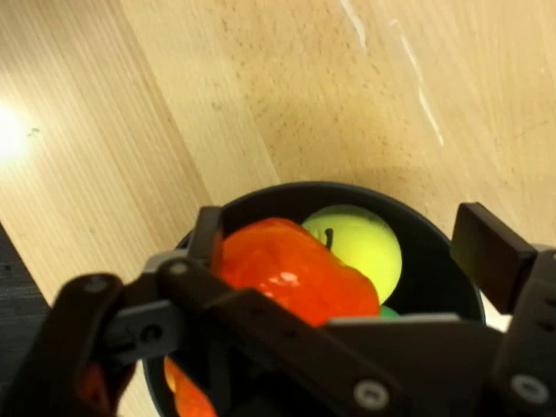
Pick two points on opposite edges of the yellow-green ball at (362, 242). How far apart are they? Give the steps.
Real span ≈ 6.0 cm
Endpoints: (326, 207), (398, 278)
Span in pixels = √((398 − 326)² + (278 − 207)²) = 101 px
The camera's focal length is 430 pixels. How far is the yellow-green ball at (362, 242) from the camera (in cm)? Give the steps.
Depth = focal length × real span / span in pixels = 430 × 6.0 / 101 = 25.5 cm
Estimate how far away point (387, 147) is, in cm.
26.7
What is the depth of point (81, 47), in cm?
26.7
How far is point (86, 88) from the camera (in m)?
0.27
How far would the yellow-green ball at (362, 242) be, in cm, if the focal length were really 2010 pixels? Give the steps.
Depth = focal length × real span / span in pixels = 2010 × 6.0 / 101 = 119.4 cm
